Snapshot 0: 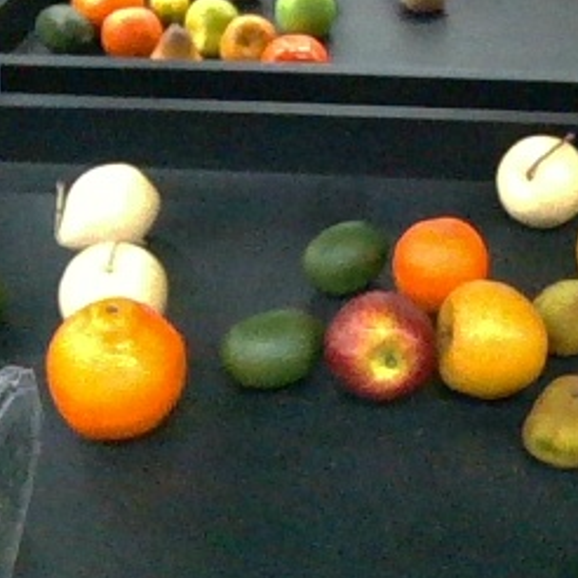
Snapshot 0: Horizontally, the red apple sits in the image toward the right.
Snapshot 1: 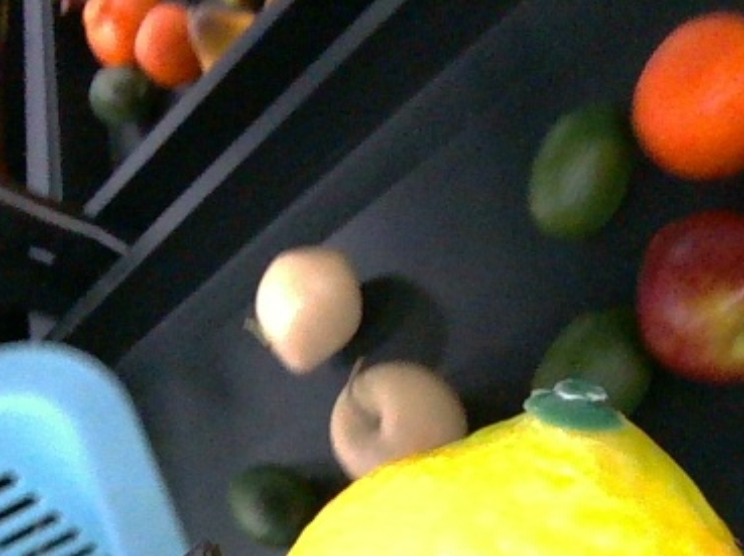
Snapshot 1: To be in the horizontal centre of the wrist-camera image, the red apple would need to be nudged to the left.
